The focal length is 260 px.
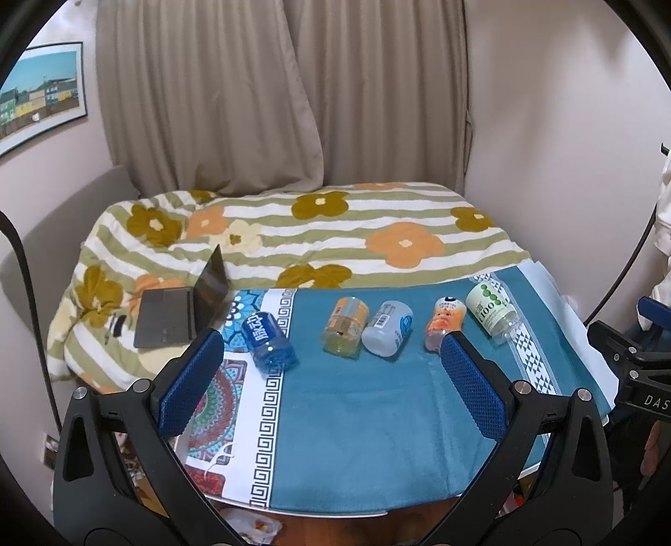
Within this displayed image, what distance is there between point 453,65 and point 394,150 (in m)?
0.677

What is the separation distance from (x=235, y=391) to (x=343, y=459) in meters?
0.188

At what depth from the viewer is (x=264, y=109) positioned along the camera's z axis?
111.6 centimetres

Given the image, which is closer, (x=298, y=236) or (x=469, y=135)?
(x=298, y=236)

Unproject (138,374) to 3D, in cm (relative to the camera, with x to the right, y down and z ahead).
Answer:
(-56.1, 33.5, 52.6)

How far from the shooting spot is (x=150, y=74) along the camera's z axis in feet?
2.823

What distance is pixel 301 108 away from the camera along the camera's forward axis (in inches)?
42.61

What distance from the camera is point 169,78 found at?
0.920m

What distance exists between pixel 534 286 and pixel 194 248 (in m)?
1.165

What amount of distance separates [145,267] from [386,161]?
4.439 ft

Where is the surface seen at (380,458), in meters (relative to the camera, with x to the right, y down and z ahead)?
(0.059, 0.252, 0.251)

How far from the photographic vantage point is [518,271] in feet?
1.655

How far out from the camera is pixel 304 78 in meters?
1.059

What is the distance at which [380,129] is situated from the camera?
1290mm

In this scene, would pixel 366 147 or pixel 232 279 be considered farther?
pixel 366 147

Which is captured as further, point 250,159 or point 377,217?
point 250,159

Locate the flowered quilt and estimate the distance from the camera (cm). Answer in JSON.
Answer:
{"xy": [335, 234], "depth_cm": 98.4}

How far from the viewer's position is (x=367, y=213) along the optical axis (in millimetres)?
1086

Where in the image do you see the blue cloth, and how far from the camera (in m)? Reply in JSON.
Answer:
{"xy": [357, 420], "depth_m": 0.299}

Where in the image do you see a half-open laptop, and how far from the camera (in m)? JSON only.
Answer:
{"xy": [180, 311], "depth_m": 0.722}
